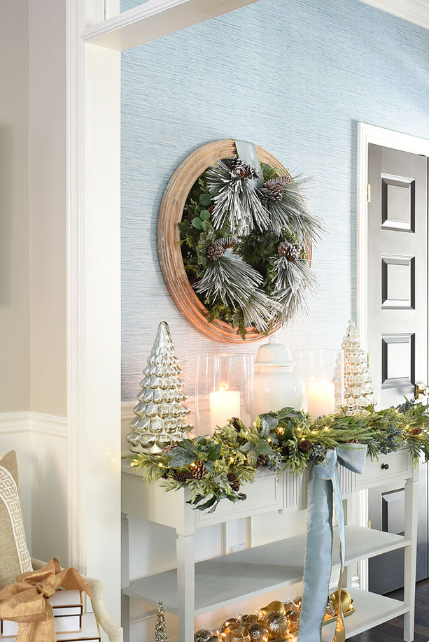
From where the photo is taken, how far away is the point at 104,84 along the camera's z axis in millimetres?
2375

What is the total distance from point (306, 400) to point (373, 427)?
295 millimetres

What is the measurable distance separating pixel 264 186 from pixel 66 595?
1.73m

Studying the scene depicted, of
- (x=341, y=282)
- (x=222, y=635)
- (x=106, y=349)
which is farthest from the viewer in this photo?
(x=341, y=282)

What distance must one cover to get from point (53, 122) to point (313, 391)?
1393mm

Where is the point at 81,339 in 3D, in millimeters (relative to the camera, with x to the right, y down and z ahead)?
(-386, 55, 2348)

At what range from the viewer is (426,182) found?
4118 mm

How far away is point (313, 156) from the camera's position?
353 centimetres

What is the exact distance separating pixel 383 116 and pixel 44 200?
2032 millimetres

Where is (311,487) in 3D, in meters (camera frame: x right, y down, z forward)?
(0.33, 0.58, 2.73)

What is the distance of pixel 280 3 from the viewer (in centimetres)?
338

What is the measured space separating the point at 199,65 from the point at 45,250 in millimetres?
1036

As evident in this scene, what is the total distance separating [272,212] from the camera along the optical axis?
3.12m

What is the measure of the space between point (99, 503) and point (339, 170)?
2001 mm

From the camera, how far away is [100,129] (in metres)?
2.37

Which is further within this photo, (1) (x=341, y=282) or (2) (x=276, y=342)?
(1) (x=341, y=282)

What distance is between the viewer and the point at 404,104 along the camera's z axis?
3992mm

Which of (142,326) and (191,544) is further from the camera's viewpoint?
(142,326)

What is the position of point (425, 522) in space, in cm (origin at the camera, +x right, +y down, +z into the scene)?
(111, 106, 413)

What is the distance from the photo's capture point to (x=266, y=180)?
125 inches

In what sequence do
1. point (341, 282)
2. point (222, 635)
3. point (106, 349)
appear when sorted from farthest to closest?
point (341, 282)
point (222, 635)
point (106, 349)

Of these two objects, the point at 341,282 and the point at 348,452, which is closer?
the point at 348,452

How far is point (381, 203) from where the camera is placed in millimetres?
3873
